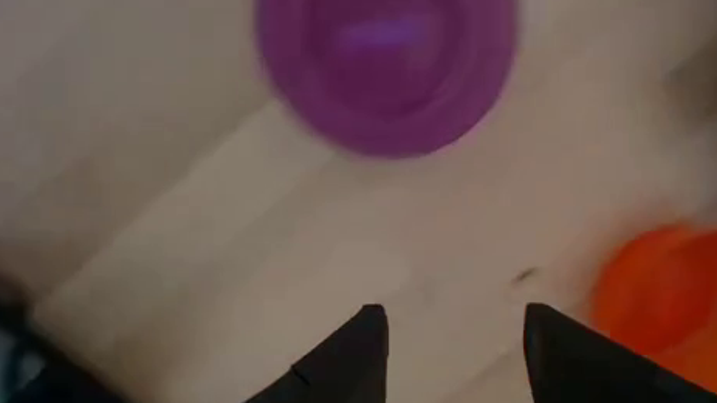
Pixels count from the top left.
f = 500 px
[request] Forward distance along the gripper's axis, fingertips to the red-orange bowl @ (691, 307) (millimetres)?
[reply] 209 mm.
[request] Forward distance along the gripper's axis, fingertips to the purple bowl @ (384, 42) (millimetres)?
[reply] 187 mm.
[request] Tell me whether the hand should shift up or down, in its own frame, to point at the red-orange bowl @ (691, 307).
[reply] Down.
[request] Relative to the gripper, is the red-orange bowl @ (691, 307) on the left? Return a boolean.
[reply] False
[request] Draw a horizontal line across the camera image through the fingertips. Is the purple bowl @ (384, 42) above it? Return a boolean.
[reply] True.
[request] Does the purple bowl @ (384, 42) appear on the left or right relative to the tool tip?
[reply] Left.
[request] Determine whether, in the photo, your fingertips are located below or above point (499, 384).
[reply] Above.
